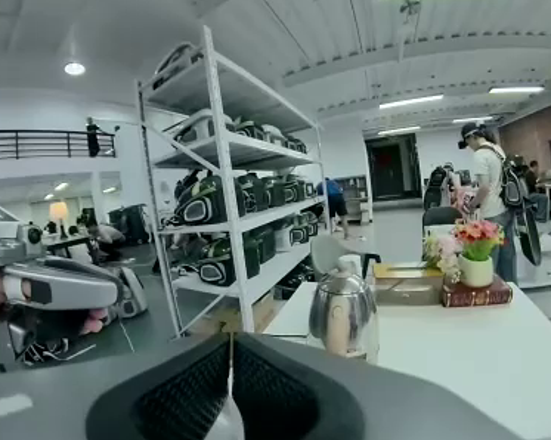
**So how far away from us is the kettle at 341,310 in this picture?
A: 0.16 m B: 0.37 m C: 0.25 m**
B: 0.37 m

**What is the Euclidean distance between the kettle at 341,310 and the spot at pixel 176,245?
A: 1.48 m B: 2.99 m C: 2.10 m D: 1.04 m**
B: 2.99 m

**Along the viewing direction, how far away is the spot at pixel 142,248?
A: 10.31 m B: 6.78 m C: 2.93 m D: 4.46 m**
D: 4.46 m

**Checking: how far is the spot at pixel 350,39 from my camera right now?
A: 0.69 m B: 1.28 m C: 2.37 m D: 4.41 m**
C: 2.37 m

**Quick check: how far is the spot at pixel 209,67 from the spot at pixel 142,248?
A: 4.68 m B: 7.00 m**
A: 4.68 m

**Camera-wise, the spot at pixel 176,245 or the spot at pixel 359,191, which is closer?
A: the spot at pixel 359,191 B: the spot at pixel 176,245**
B: the spot at pixel 176,245

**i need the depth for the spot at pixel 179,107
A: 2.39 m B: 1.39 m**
B: 1.39 m

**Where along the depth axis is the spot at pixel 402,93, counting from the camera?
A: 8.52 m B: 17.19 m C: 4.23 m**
C: 4.23 m

